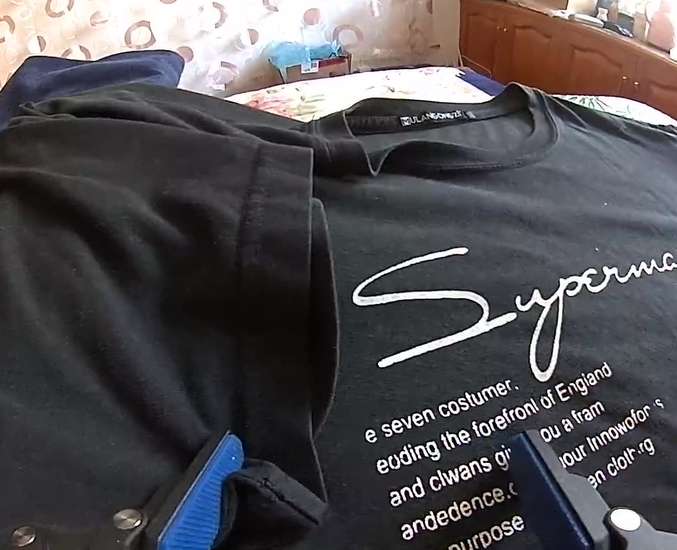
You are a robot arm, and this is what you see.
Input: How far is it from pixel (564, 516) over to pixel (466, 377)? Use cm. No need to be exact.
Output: approximately 6 cm
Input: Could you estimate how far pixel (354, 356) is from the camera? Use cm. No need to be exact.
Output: approximately 13 cm
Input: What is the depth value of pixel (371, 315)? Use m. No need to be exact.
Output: approximately 0.14 m
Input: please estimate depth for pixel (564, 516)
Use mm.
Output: approximately 64 mm
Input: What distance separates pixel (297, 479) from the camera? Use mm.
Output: approximately 102 mm
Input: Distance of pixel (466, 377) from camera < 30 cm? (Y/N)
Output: Y
